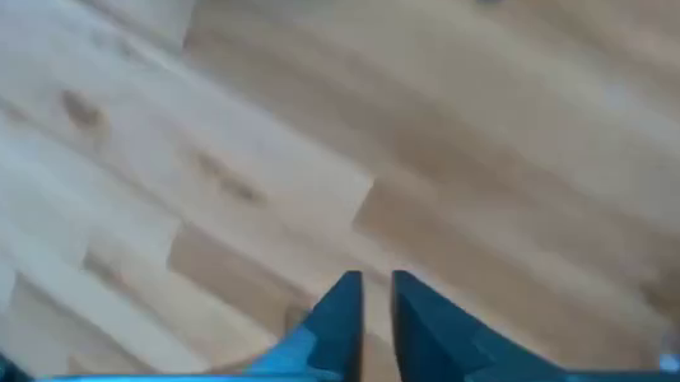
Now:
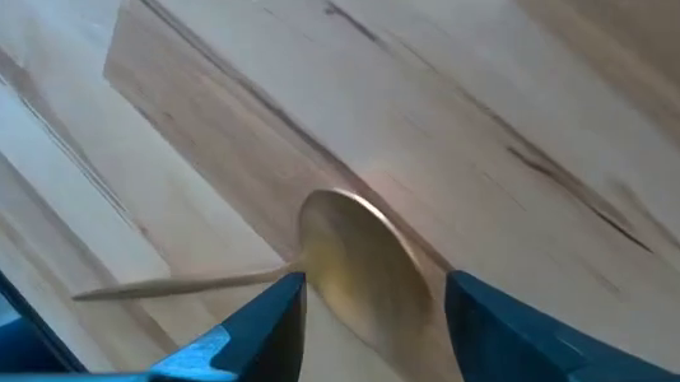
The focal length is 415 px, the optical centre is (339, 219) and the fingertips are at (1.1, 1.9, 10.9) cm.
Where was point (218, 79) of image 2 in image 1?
[235, 261]
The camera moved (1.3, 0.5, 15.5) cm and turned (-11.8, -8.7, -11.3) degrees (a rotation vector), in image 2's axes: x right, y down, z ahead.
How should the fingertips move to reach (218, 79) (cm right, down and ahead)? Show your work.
Same point in image 1: (235, 261)
Lens distortion: small
Corrected for the turn = (235, 261) rotated by (11.8, 8.7, 11.3) degrees = (302, 161)
Shift in x = 302 - 218 = 84 px
Pixels from centre = 302 - 339 = -37 px
Depth = (focal length * move right - pixels from centre * move ahead) / shift = (415 * 1.3 - (-37) * 15.5) / 84 = (539.5 - (-573.5)) / 84 = 1113 / 84 = 13.2 cm
Right of the camera = (x - centre x) * depth / focal length = (218 - 339) * 13.2 / 415 = -3.8 cm
Down from the camera = (y - centre y) * depth / focal length = (79 - 219) * 13.2 / 415 = -4.5 cm
Offset = (right, down, depth) - fingertips = (-3.8, -4.5, 13.2) - (1.1, 1.9, 10.9) = (-4.9, -6.4, 2.3) cm
Between the fingers? no
